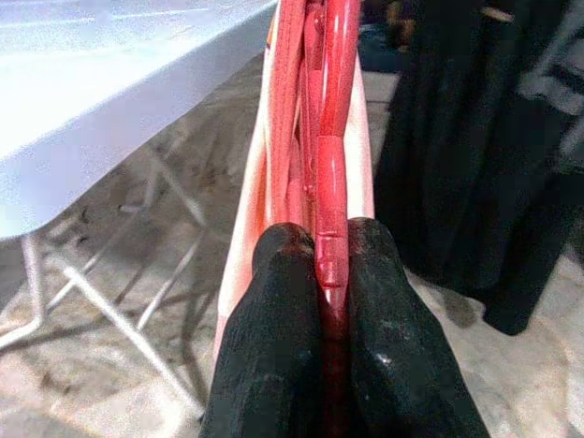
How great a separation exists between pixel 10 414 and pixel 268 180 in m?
0.95

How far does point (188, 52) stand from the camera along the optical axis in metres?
0.26

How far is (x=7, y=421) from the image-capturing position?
2.467ft

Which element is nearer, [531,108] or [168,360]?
[531,108]

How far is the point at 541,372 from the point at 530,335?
9.5 cm

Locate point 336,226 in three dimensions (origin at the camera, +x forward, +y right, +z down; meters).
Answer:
(0.074, 0.009, 0.002)

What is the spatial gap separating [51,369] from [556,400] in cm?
110.1

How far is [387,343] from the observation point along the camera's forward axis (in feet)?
0.19

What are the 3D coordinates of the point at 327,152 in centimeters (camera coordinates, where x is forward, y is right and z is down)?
(8.0, 0.7, -1.4)

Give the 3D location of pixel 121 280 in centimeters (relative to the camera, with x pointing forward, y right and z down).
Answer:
(100.4, -45.7, 16.4)

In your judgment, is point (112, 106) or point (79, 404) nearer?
point (112, 106)

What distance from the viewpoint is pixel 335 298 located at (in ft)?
0.23

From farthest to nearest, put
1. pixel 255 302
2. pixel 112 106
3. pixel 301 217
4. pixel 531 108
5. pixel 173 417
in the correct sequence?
pixel 173 417, pixel 531 108, pixel 112 106, pixel 301 217, pixel 255 302

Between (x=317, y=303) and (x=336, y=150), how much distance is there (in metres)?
0.03

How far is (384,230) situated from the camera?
8.5 centimetres

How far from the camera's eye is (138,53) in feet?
0.84

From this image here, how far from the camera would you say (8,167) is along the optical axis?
16.3cm

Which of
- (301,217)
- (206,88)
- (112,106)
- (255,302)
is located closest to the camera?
(255,302)

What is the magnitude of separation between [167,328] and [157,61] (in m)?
0.78

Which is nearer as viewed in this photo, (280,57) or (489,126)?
(280,57)

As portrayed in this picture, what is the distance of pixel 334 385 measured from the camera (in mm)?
66

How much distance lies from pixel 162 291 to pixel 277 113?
2.692 ft

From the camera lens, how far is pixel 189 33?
11.72 inches
